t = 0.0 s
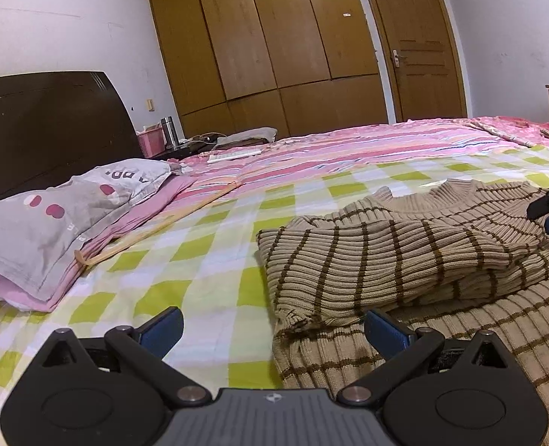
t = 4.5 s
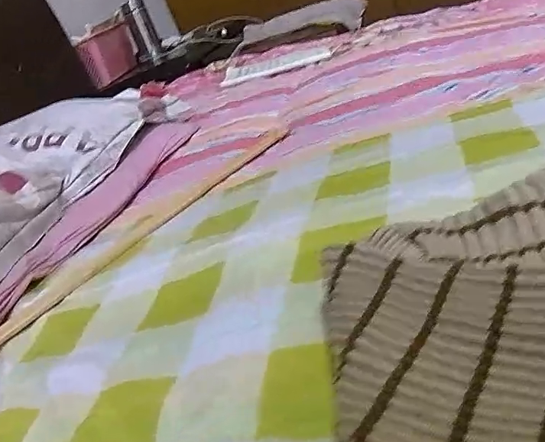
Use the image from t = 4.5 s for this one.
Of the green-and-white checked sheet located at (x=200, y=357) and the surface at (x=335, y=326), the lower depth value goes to the surface at (x=335, y=326).
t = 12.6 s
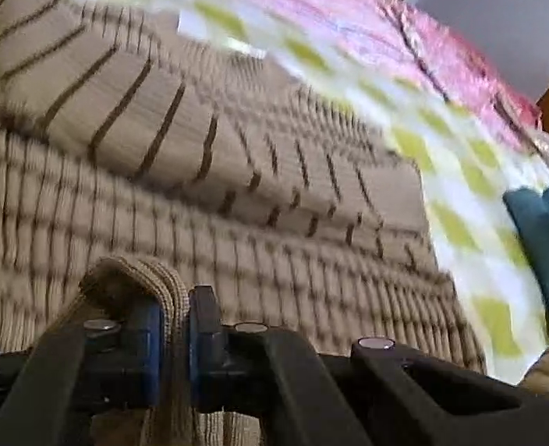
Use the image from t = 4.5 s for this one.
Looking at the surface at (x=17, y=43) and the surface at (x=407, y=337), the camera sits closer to the surface at (x=407, y=337).
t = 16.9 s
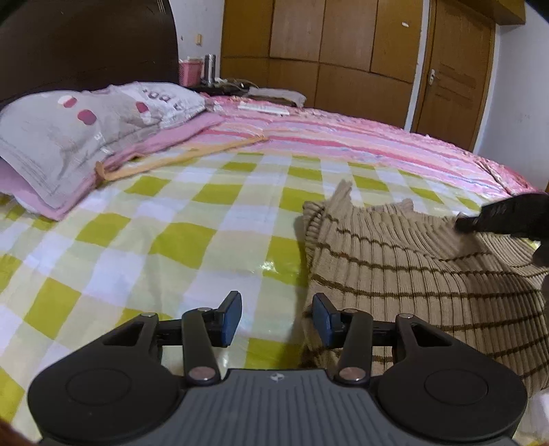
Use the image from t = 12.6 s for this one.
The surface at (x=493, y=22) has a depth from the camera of 2.768 m.
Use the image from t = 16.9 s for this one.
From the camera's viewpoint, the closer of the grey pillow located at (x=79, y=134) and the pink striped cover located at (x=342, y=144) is the grey pillow.
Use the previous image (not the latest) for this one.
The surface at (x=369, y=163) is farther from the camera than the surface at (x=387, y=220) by 0.078 m.
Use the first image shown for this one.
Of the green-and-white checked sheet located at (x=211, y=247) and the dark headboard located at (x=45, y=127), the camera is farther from the dark headboard.
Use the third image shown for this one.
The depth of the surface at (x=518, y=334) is 0.495 m.
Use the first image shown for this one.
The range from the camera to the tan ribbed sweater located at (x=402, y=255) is 0.189 m.
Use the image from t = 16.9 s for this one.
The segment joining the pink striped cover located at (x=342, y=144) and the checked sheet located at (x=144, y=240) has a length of 0.565 m.
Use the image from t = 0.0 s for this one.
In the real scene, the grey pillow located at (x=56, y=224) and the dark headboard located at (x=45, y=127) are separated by 0.663 m, point to point.
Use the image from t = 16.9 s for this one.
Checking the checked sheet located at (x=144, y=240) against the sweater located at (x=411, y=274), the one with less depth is the sweater.
